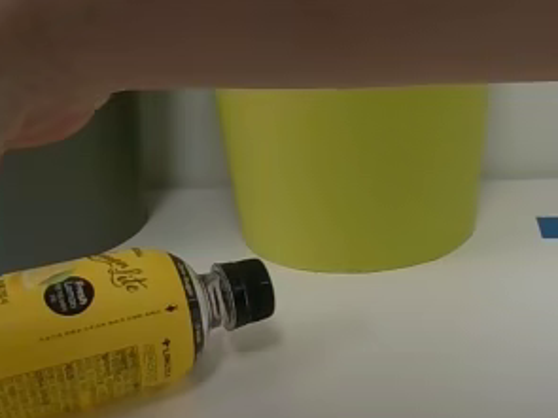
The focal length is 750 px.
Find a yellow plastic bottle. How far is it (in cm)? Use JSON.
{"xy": [23, 350], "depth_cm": 29.3}
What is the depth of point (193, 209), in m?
0.581
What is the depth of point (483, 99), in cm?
45.3
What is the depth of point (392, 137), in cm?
41.8
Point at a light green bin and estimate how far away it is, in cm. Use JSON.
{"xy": [373, 178], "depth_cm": 42.7}
